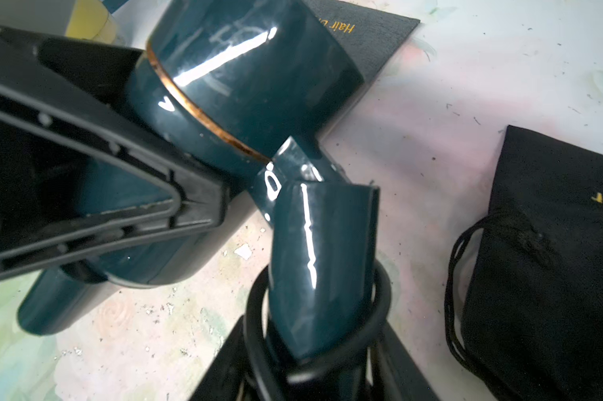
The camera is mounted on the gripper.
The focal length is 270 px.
Question: In the camera's view, should the gripper head right or left to get from the barrel located at x=250, y=50 to the black pouch located at x=580, y=254?
Answer: Right

Question: If the black pouch located at x=580, y=254 and the barrel located at x=250, y=50 were lined up directly in front of the lens without changing how far each is from it, which would stay fully visible, the barrel located at x=250, y=50 or the black pouch located at x=580, y=254?
Answer: The barrel

Question: Trimming the image from the top edge downward, which of the black pouch located at x=580, y=254 or the barrel located at x=250, y=50 stays visible longer?
Answer: The black pouch

Question: Which horizontal direction in the camera image points from the black pouch located at x=580, y=254 toward the barrel located at x=250, y=50: right or left?
Answer: Left

